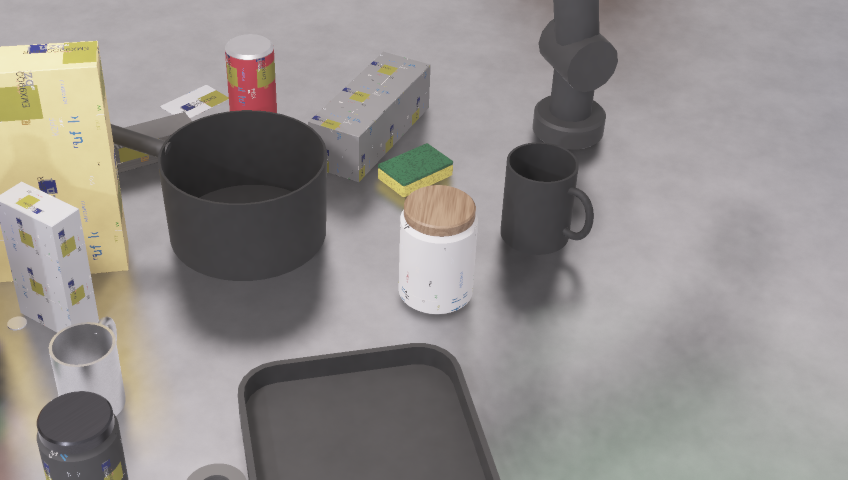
Estimate the distance from the camera to the spot at 832,266.
5 ft
does the mug near 86,350 sit further than 5 ft away from the lens
no
From where the camera is, is the box near 47,258 the more distant one compared to the jar near 80,439?
yes
What's the camera depth reading for the spot at 384,355?
4 ft
For the log: distance between the spot at 245,63 and the jar near 80,439?
2 ft
How far away from the viewer does the spot at 245,63 sit?
5 ft
Compute the norm of the vector from the spot at 583,28 to the spot at 184,186.
2 ft
Is the distance from the camera to the spot at 583,28 smaller than the distance from the camera to the spot at 76,314?
no
